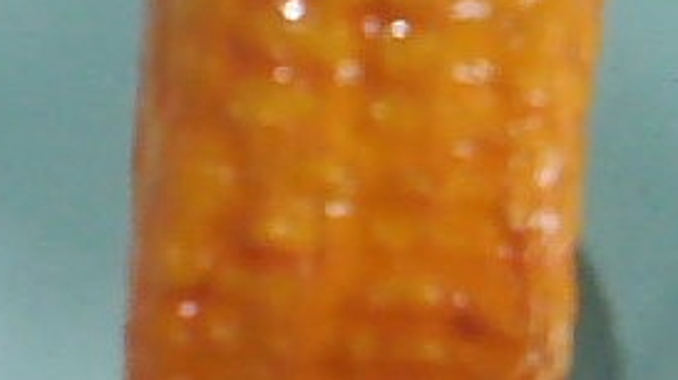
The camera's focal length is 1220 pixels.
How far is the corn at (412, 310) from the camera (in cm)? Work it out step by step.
True size ≈ 3.2 cm
Opposite edges: (134, 287), (572, 324)
Apparent size = √((572 - 134)² + (324 - 287)²) = 440 px
Distance from the camera = focal length × true size / apparent size = 1220 × 3.2 / 440 = 8.9 cm
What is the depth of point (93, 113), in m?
0.193
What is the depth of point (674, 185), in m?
0.173
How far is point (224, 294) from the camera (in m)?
0.084
